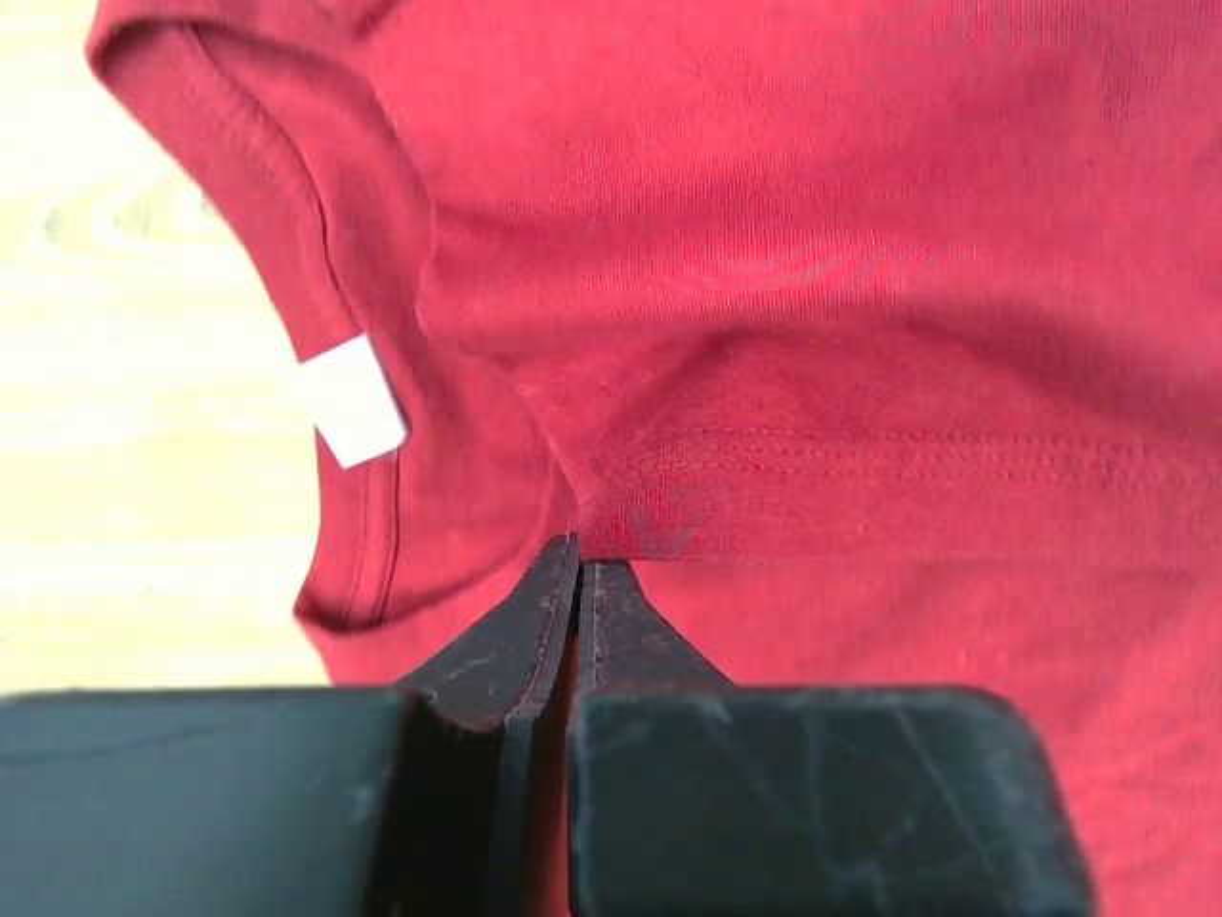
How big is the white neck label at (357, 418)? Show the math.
True size ≈ 2.9 cm
Endpoints: (327, 349), (375, 458)
Size in pixels = √((375 − 327)² + (458 − 349)²) = 119 px
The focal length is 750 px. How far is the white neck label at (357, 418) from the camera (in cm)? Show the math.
Distance = focal length × true size / size in pixels = 750 × 2.9 / 119 = 18.3 cm
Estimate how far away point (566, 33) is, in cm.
14.4
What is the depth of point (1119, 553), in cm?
15.6
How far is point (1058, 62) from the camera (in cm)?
13.1
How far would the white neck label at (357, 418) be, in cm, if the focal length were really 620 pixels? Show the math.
Distance = focal length × true size / size in pixels = 620 × 2.9 / 119 = 15.1 cm
